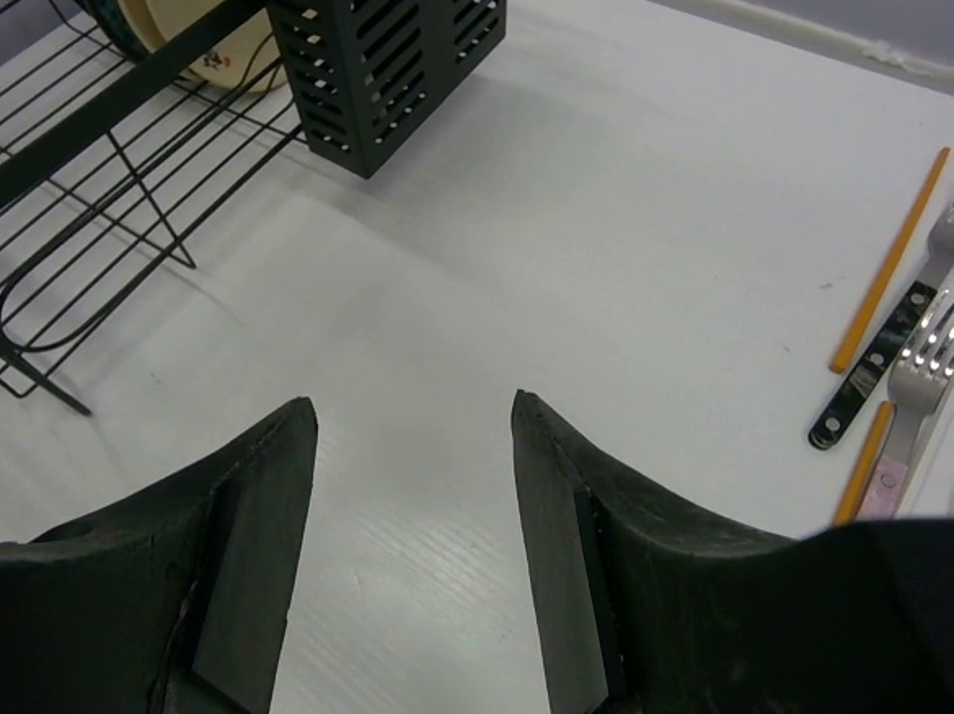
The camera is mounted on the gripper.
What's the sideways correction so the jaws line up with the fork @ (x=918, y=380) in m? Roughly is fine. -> right: 0.25
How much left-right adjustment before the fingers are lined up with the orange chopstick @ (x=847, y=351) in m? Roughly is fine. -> right: 0.22
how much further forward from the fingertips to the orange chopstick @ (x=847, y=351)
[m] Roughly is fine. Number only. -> 0.12
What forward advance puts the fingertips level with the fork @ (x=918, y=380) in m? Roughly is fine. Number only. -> 0.10
